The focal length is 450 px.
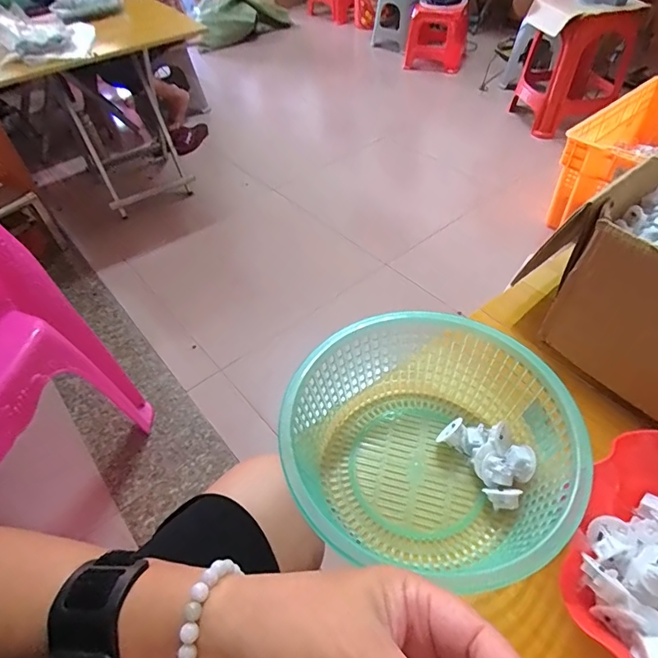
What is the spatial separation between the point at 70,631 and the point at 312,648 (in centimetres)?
11.6

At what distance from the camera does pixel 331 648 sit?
0.165 m

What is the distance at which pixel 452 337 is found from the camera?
44.0 cm

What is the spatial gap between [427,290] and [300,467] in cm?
127.4

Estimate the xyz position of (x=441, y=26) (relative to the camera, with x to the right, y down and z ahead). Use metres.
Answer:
(0.576, -1.551, 2.297)

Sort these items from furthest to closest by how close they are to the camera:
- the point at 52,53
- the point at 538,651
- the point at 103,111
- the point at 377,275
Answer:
the point at 103,111 → the point at 377,275 → the point at 52,53 → the point at 538,651

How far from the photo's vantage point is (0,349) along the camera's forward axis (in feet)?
2.324

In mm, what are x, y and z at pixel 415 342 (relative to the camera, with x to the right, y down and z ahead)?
(87, 13, 453)

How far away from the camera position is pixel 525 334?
1.740ft

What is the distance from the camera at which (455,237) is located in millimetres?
1625

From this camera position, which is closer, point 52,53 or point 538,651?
point 538,651

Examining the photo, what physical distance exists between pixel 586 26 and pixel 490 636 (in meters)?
2.070

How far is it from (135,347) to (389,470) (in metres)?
0.992

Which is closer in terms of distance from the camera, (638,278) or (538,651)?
(538,651)

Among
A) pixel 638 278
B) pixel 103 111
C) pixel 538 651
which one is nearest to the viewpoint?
pixel 538 651

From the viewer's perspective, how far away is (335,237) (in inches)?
80.02

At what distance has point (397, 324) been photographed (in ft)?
1.438

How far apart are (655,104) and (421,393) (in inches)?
65.27

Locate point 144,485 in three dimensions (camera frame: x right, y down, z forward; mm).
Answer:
(-400, 338, 970)

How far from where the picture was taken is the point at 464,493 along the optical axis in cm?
41.0

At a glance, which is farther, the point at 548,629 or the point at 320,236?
the point at 320,236

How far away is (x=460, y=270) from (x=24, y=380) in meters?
1.333

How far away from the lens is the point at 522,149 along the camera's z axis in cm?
207.6
